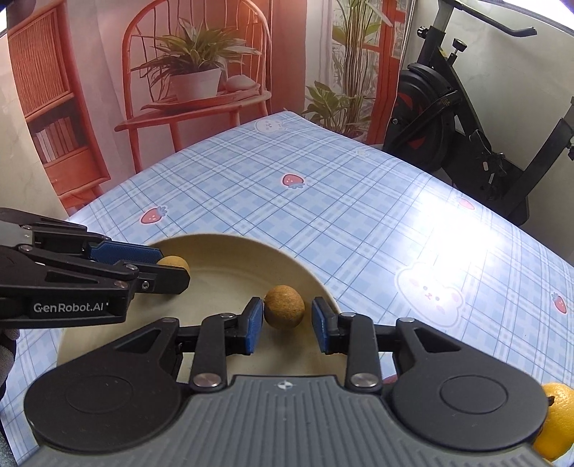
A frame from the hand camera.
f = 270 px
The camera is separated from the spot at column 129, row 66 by fifty centimetres.
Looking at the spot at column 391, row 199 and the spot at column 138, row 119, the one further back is the spot at column 138, row 119.
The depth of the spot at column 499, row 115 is seventy-seven centimetres.
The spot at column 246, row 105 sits seventy-two centimetres from the camera.
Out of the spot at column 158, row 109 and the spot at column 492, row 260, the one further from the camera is the spot at column 158, row 109.
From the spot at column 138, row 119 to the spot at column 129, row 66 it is sixteen centimetres.
